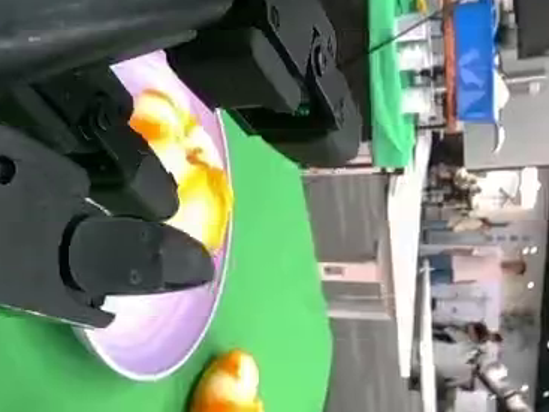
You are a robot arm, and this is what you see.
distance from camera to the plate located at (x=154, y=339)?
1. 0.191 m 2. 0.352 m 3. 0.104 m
2. 0.352 m
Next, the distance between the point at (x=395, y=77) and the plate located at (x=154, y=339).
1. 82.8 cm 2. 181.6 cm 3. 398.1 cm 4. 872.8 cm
1. 82.8 cm
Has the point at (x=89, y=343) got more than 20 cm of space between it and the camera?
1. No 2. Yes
2. Yes
